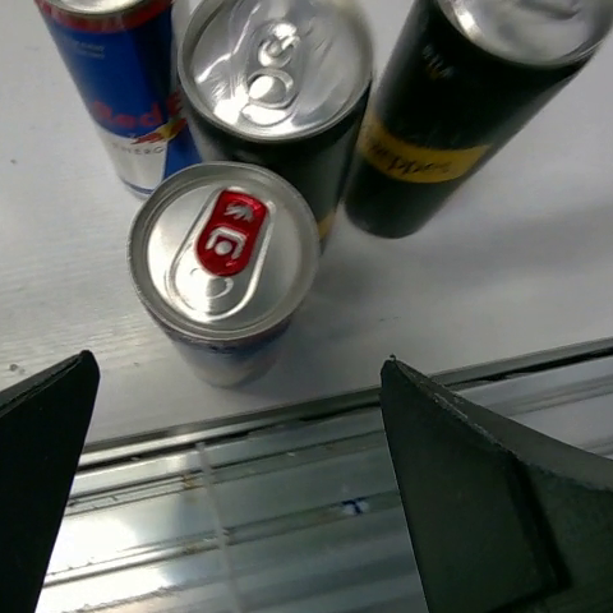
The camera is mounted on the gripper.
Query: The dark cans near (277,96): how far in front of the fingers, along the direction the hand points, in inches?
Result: 1.8 inches
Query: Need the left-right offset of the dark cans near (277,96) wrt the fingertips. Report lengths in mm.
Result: right 11 millimeters
